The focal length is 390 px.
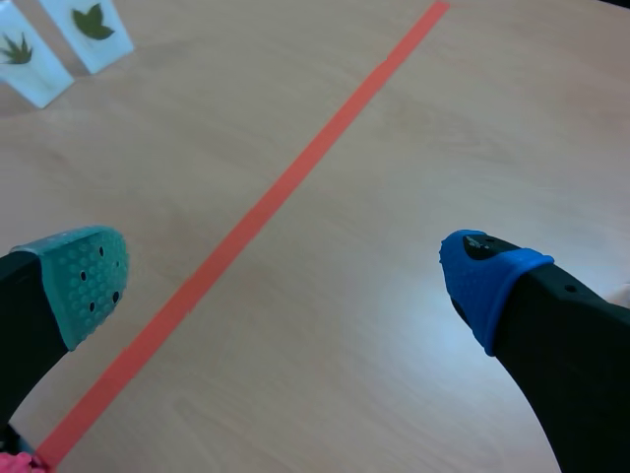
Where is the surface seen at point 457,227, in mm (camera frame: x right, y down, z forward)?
(120, -6, 338)

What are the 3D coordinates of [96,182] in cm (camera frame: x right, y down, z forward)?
(-22.1, -5.1, 37.7)

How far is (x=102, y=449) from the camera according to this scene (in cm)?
26.8

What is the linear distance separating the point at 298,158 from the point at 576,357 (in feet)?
1.095

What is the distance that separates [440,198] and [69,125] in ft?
1.306

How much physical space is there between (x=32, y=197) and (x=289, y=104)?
0.273 m

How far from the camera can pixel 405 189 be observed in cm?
35.8

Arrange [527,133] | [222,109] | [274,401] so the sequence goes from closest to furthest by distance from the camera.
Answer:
[274,401] → [527,133] → [222,109]

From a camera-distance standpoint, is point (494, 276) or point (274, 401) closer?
point (494, 276)

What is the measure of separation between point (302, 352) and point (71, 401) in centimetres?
17.7

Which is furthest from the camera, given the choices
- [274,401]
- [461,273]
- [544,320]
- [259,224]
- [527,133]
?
[527,133]

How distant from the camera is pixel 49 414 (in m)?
0.280

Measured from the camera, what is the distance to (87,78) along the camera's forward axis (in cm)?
44.9

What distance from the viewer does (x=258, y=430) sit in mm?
270

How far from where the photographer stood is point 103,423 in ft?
0.907

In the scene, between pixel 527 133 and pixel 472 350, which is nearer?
pixel 472 350

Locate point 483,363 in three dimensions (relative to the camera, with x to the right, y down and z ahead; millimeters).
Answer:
(121, 95, 283)

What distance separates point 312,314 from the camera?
307mm

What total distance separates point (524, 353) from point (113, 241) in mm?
103

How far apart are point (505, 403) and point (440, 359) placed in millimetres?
52

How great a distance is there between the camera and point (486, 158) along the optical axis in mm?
370

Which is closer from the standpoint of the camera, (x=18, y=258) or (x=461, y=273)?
(x=18, y=258)

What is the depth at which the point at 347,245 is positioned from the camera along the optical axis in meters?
0.334
